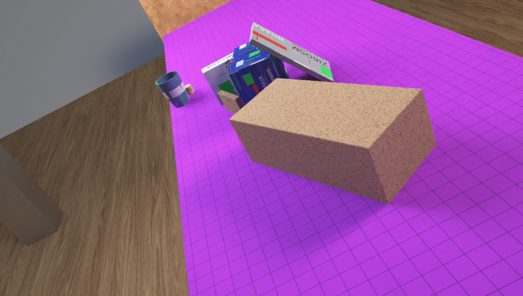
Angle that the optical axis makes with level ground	31 degrees
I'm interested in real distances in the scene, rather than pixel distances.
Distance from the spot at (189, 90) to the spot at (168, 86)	7.1 centimetres
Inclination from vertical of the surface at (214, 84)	0 degrees
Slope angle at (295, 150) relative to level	90 degrees
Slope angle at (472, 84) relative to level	0 degrees
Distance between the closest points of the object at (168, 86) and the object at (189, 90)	0.9 centimetres
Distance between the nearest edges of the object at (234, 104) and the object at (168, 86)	14.0 centimetres
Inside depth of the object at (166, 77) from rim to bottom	6.5 centimetres
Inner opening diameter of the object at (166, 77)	4.9 centimetres
